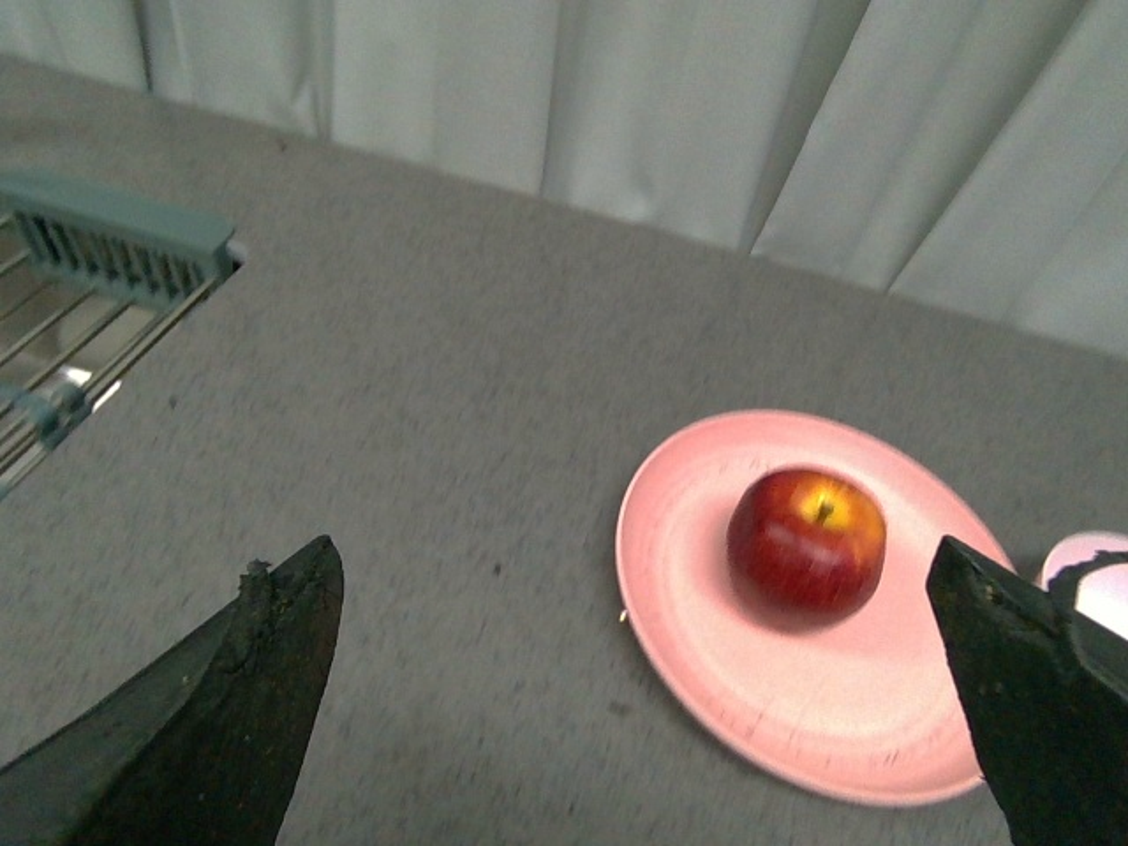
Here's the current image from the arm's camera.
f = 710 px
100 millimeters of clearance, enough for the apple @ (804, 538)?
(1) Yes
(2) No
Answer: 1
